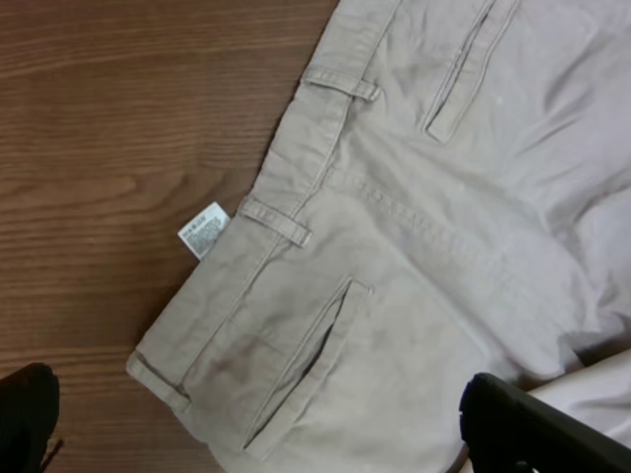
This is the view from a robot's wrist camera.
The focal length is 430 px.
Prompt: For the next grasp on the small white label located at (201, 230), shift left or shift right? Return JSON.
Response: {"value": "left"}

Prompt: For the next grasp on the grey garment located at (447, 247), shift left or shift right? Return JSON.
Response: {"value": "right"}

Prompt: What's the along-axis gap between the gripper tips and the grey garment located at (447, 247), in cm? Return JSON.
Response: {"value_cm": 20.8}

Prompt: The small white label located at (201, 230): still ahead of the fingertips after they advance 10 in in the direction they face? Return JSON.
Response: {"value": false}

